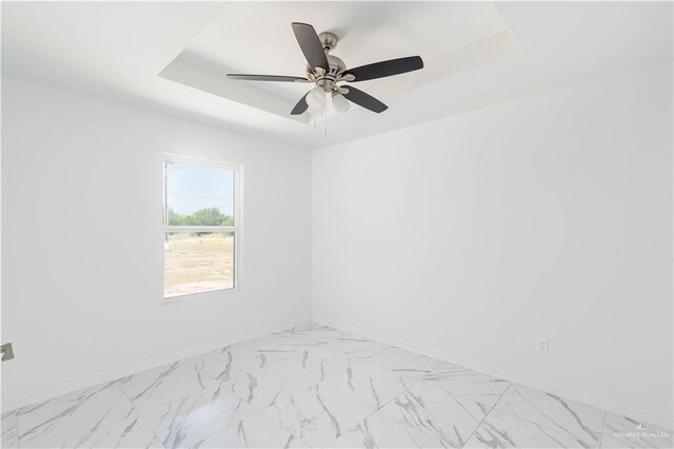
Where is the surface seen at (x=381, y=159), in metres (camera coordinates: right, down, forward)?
(0.52, -0.76, 3.82)

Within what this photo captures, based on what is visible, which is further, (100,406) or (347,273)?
(347,273)

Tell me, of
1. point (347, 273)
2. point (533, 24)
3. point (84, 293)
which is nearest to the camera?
point (533, 24)

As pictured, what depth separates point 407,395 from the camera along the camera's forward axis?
101 inches

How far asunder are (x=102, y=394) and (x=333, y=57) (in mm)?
3070

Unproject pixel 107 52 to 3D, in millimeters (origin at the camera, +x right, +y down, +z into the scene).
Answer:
(-1452, -1091, 2076)

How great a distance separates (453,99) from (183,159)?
2713 millimetres

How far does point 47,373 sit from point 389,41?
3.58m

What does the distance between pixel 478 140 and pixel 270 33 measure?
6.65 feet

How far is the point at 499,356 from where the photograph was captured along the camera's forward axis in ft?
9.50

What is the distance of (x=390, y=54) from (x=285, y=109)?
1218 mm

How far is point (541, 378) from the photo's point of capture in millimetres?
2658

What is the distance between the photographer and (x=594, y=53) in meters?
2.09

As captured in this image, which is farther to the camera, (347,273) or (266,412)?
(347,273)

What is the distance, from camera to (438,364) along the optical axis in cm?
317

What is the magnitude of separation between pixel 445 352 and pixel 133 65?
356 centimetres

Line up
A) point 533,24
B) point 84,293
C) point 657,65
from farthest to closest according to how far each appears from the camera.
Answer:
1. point 84,293
2. point 657,65
3. point 533,24

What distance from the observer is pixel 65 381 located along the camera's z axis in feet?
8.57

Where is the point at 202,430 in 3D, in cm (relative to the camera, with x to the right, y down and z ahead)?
(-87, 134, 213)

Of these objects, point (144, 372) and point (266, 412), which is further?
point (144, 372)

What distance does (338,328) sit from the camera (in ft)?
14.0

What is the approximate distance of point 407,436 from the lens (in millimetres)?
2074

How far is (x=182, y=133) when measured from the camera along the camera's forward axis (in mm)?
3359
